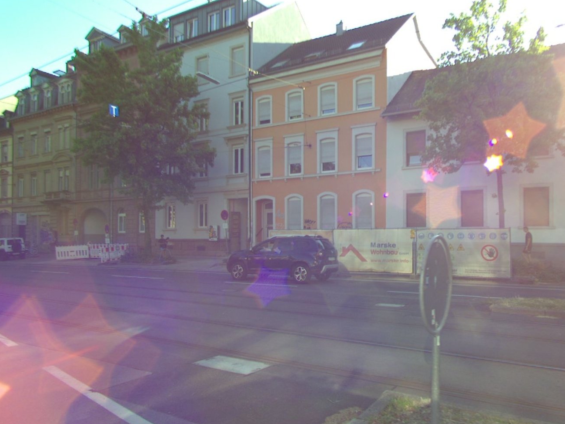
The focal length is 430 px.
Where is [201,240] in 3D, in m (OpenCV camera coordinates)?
(-5.66, 1.96, 30.92)

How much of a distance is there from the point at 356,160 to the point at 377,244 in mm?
8490

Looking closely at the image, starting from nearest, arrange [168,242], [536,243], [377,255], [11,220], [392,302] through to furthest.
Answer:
1. [392,302]
2. [377,255]
3. [536,243]
4. [168,242]
5. [11,220]

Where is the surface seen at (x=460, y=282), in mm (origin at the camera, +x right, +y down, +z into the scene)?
(6532, 2499, 15464)

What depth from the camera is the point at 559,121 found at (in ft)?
49.4

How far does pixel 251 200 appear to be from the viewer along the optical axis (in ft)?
93.5

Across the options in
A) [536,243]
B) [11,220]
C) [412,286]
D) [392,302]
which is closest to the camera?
[392,302]

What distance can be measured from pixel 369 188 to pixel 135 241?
65.0ft

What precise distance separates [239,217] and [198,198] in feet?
10.6

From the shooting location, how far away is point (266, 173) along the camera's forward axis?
28318 mm

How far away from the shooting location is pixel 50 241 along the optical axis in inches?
1585

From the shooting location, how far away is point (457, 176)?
70.6 feet

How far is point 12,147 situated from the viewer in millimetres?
45544

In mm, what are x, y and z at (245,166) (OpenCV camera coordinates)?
(-2367, -2925, 29017)

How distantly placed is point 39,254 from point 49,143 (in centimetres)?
1021

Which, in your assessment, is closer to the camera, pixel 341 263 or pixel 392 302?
pixel 392 302

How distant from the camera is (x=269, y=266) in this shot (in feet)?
50.1

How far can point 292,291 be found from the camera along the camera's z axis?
41.8 feet

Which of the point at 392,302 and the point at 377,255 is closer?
the point at 392,302

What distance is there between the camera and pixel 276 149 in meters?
27.8

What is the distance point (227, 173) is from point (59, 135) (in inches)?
799

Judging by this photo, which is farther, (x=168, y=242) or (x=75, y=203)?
(x=75, y=203)

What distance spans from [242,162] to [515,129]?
17969 mm
